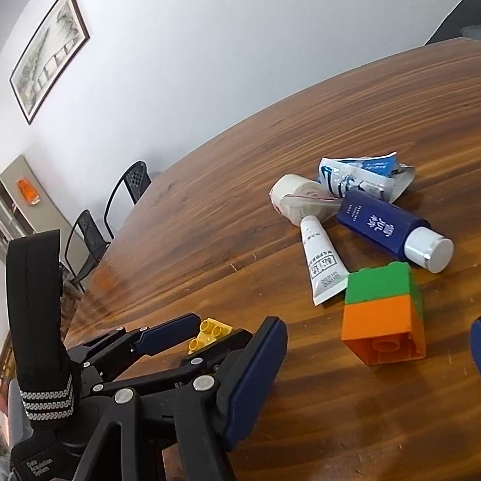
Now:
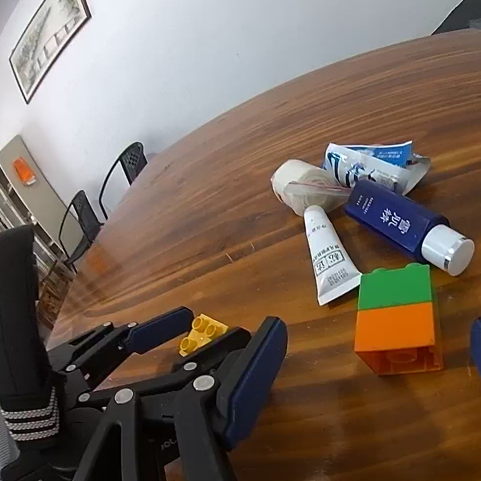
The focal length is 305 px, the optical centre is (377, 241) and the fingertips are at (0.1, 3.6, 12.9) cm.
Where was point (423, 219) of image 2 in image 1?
[405, 222]
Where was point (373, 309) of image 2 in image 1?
[358, 303]
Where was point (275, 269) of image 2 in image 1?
[274, 275]
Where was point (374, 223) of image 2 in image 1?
[362, 229]
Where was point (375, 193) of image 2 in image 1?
[363, 202]
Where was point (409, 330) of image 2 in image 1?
[390, 320]
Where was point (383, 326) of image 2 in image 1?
[367, 317]
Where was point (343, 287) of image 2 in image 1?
[335, 288]
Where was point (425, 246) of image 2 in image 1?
[407, 247]
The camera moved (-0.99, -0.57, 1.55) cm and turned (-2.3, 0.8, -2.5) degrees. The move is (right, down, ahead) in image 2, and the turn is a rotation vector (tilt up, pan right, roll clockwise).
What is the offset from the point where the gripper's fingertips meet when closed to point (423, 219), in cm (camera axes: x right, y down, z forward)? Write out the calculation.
Same point in image 1: (405, 222)
Lens distortion: small
Corrected for the turn = (405, 222) rotated by (2.3, -0.8, 2.5) degrees = (402, 211)
Parallax in x = 402 − 423 = -21 px
Pixels from centre = 402 − 377 = 25 px
Depth = (focal length × move right − pixels from centre × move ahead) ÷ parallax = (305 × (-0.99) − 25 × 1.55) ÷ (-21) = (-301.95 − 38.75) ÷ (-21) = -340.7 ÷ (-21) = 16.2 cm
Right of the camera = (x − centre x) × depth ÷ focal length = (423 − 377) × 16.2 ÷ 305 = 2.4 cm
Down from the camera = (y − centre y) × depth ÷ focal length = (219 − 241) × 16.2 ÷ 305 = -1.2 cm
From the fingertips = (right, down, depth) − fingertips = (2.4, -1.2, 16.2) − (0.1, 3.6, 12.9) = (2.3, -4.8, 3.3) cm
Would the fingertips close on that exact spot? no
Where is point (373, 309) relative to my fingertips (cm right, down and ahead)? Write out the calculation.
Same point in image 1: (358, 303)
Lens distortion: small
Corrected for the turn = (358, 303) rotated by (2.3, -0.8, 2.5) degrees = (351, 289)
Parallax in x = 351 − 373 = -22 px
Pixels from centre = 351 − 377 = -26 px
Depth = (focal length × move right − pixels from centre × move ahead) ÷ parallax = (305 × (-0.99) − (-26) × 1.55) ÷ (-22) = (-301.95 − (-40.3)) ÷ (-22) = -261.65 ÷ (-22) = 11.9 cm
Right of the camera = (x − centre x) × depth ÷ focal length = (373 − 377) × 11.9 ÷ 305 = -0.2 cm
Down from the camera = (y − centre y) × depth ÷ focal length = (309 − 241) × 11.9 ÷ 305 = 2.7 cm
From the fingertips = (right, down, depth) − fingertips = (-0.2, 2.7, 11.9) − (0.1, 3.6, 12.9) = (-0.3, -0.9, -1.0) cm
Would the fingertips close on that exact spot? maybe
